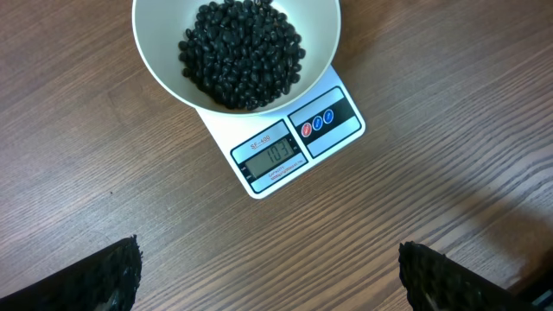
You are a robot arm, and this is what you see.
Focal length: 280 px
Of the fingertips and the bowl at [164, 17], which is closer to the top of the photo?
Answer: The bowl at [164, 17]
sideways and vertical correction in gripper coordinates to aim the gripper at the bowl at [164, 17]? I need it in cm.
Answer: Left by 10 cm, then up by 7 cm
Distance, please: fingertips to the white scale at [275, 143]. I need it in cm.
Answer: 21 cm
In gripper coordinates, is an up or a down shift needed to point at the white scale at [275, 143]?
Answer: Down
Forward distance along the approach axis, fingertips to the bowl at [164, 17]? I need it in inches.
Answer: 8 in
